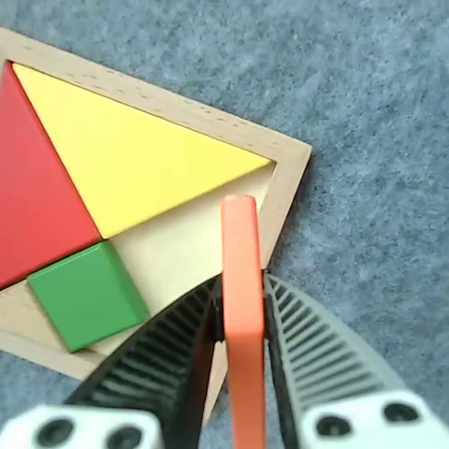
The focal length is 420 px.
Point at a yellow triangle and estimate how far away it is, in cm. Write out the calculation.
Pixel: (134, 154)
Edges: (97, 227), (142, 111)
Apparent span = √((142 - 97)² + (227 - 111)²) = 124 px
True span ≈ 4.6 cm
Depth = focal length × true span / apparent span = 420 × 4.6 / 124 = 15.6 cm
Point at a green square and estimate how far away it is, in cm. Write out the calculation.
Pixel: (87, 292)
Edges: (48, 317), (130, 276)
Apparent span = √((130 - 48)² + (317 - 276)²) = 92 px
True span ≈ 3.8 cm
Depth = focal length × true span / apparent span = 420 × 3.8 / 92 = 17.3 cm
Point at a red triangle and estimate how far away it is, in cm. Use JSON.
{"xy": [21, 196], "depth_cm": 15.9}
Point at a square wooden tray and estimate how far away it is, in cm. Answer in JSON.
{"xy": [291, 178], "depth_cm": 14.8}
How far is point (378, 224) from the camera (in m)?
0.157
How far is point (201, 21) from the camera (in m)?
0.148
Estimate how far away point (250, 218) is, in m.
0.114
